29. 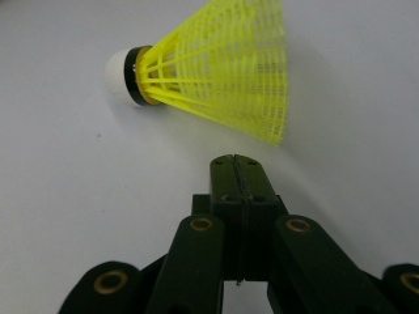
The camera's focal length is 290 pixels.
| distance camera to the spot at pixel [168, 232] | 12.2cm |
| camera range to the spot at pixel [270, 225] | 7.7cm |
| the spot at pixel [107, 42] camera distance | 16.0cm |
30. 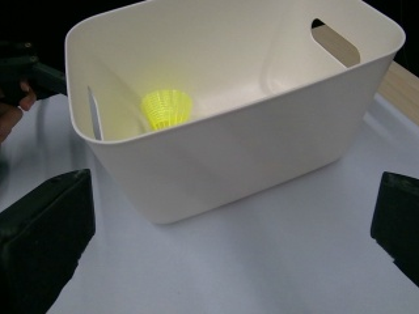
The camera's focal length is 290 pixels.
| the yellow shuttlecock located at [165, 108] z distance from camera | 34.1cm |
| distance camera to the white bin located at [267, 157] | 24.9cm |
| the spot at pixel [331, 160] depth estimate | 30.9cm |
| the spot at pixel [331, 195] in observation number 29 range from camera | 12.1cm |
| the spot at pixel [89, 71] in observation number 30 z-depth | 28.8cm |
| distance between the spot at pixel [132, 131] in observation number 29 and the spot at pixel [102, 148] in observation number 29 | 1.7cm |
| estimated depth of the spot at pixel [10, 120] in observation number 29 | 14.9cm |
